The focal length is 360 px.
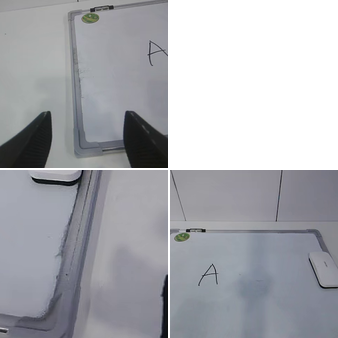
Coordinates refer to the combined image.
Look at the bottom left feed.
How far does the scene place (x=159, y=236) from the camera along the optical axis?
37.5 cm

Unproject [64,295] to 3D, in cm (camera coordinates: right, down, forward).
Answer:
(-1.7, 3.7, 32.4)

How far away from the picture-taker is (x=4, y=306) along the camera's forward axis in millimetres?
327

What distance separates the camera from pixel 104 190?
16.00 inches

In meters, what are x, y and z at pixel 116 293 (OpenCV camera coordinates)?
(0.031, 0.037, 0.344)

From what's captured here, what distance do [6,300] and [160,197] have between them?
7.87 inches

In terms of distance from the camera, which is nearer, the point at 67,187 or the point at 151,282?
the point at 151,282

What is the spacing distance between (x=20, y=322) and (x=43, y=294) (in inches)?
1.30

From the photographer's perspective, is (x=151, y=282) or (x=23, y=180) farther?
(x=23, y=180)

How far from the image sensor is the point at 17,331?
30.6 centimetres

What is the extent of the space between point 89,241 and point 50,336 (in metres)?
0.111

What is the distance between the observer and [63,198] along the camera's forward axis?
0.390 m

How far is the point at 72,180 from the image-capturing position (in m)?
0.390

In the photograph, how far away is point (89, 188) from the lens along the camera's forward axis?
1.303 ft

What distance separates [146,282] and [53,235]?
10.2 centimetres

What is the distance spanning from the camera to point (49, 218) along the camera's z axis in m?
0.377

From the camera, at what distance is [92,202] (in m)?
0.392

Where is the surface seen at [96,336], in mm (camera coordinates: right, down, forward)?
(11, 72, 324)

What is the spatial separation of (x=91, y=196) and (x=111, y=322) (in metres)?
0.139

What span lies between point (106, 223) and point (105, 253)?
0.121ft
